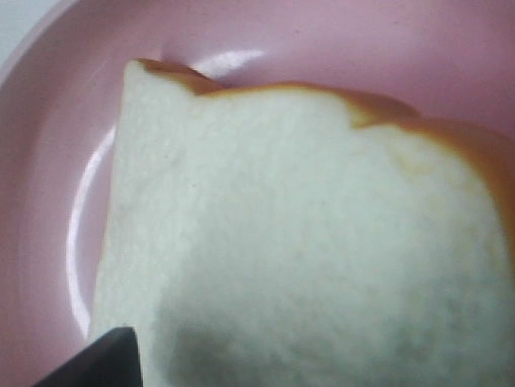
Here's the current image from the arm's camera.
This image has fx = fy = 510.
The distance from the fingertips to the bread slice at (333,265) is 35mm.
